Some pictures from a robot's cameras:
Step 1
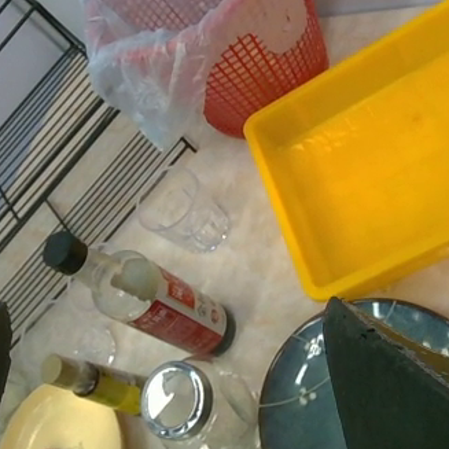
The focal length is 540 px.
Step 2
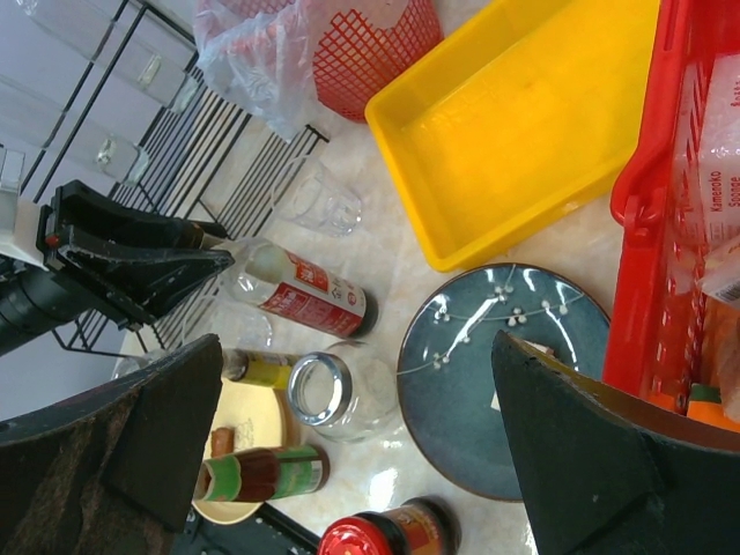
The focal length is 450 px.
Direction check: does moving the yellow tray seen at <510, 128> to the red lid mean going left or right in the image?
left
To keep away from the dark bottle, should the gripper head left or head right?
right
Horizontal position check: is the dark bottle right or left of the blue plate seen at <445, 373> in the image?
left
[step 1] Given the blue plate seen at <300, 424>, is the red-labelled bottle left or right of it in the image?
left
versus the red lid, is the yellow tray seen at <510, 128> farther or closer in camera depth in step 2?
farther
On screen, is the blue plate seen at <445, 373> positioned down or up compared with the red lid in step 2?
up
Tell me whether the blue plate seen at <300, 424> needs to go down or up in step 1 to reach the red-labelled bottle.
up
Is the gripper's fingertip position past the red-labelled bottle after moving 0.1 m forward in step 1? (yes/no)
no
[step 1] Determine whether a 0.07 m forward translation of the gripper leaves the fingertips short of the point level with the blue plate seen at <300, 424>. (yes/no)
yes
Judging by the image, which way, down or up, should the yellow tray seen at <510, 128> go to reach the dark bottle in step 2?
down
